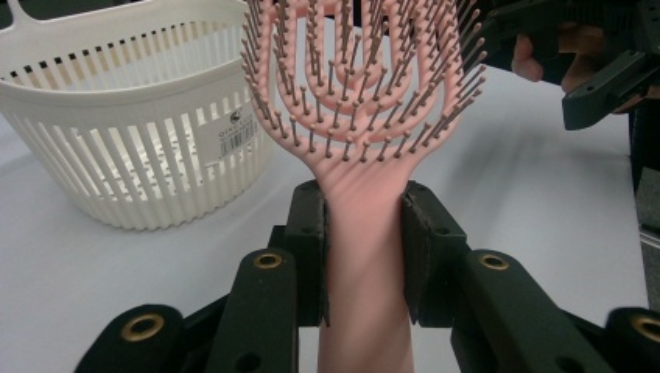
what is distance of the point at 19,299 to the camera approximately 7.0 inches
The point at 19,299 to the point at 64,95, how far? approximately 4.6 inches
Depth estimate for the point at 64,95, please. approximately 5.6 inches
